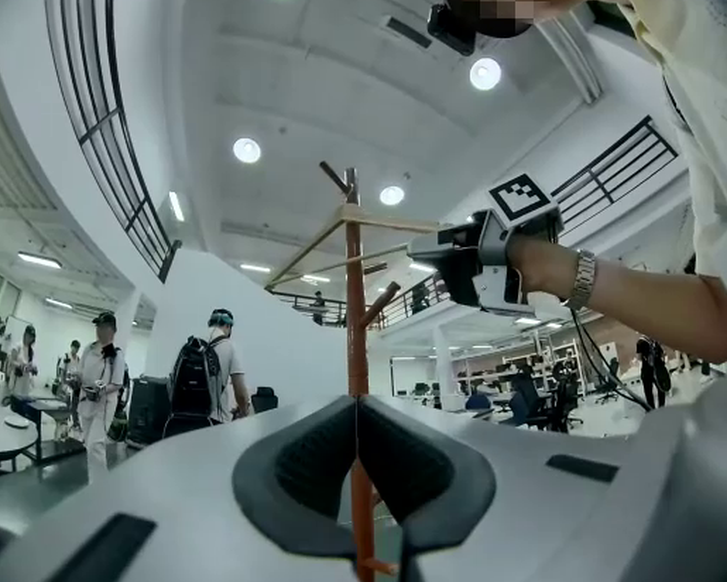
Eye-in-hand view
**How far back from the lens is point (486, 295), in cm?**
Point (486, 295) sits about 21.7 centimeters away.

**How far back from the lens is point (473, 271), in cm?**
Point (473, 271) sits about 25.9 centimeters away.

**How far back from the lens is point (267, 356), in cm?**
Point (267, 356) sits about 400.9 centimeters away.

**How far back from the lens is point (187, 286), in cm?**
Point (187, 286) sits about 361.7 centimeters away.

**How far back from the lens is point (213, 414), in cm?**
Point (213, 414) sits about 111.0 centimeters away.

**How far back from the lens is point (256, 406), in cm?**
Point (256, 406) sits about 338.9 centimeters away.

